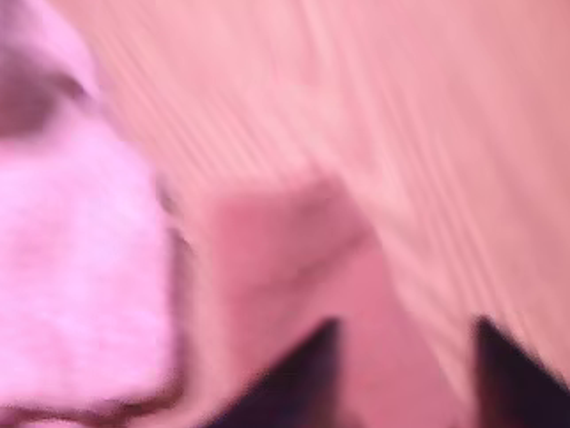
Which object, the spot at pixel (491, 421) or the spot at pixel (45, 94), has more distance to the camera?
1. the spot at pixel (45, 94)
2. the spot at pixel (491, 421)
Answer: 1
Depth order question: does the spot at pixel (432, 202) come after the spot at pixel (181, 384) going away from the camera?
1. No
2. Yes
Answer: 2
Estimate the camera's range to the spot at pixel (448, 347).
1. 79cm
2. 140cm
3. 45cm
4. 26cm
Answer: 4
